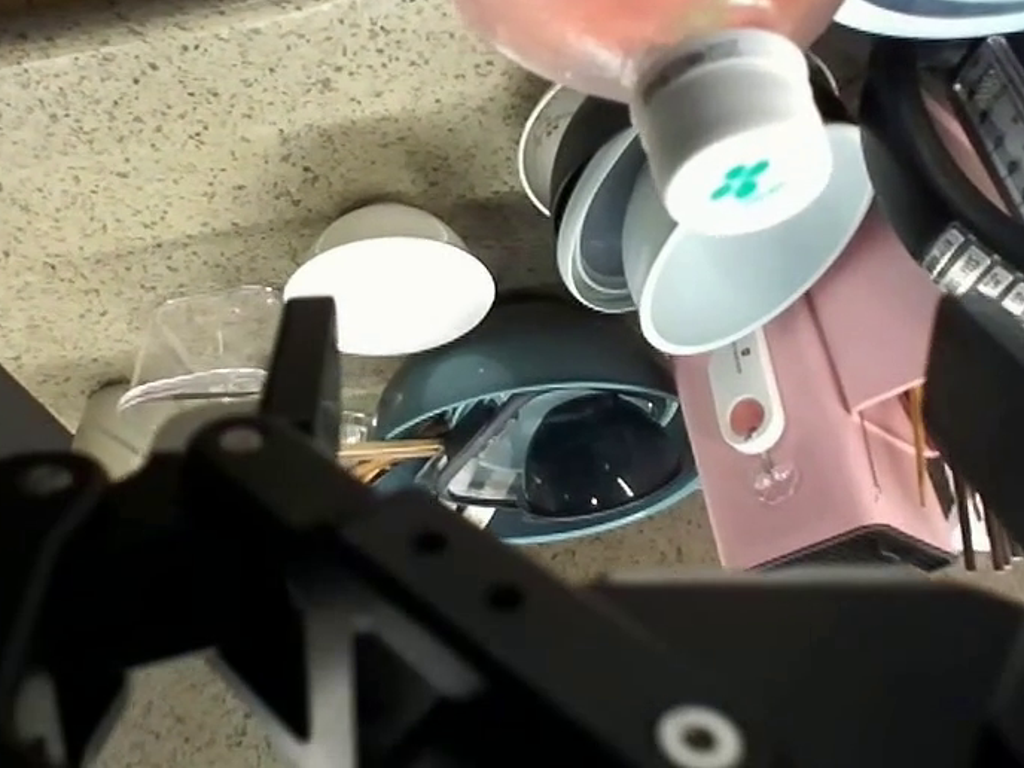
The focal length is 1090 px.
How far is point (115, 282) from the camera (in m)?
0.726
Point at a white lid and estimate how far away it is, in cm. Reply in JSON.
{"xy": [413, 289], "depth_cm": 65.9}
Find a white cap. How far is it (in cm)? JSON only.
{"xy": [731, 125], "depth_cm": 18.5}
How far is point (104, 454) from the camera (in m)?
0.783
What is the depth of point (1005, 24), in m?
0.458
